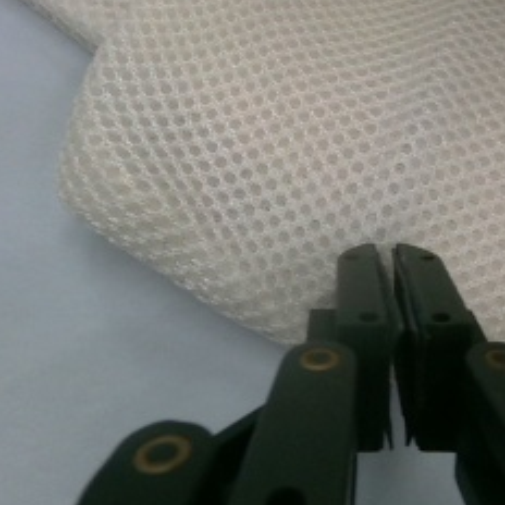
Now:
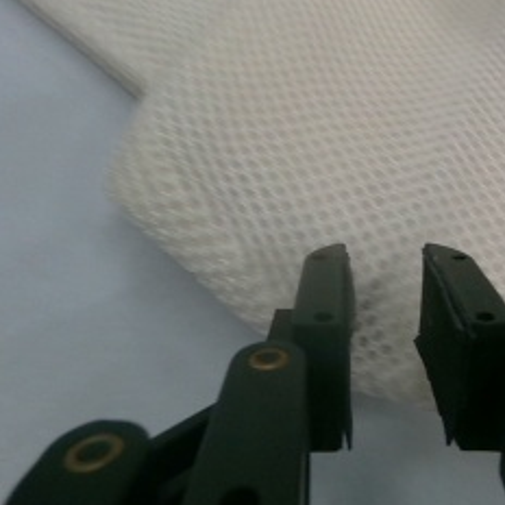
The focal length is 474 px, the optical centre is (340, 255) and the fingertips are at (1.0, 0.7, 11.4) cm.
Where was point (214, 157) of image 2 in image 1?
[170, 146]
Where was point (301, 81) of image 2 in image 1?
[257, 36]
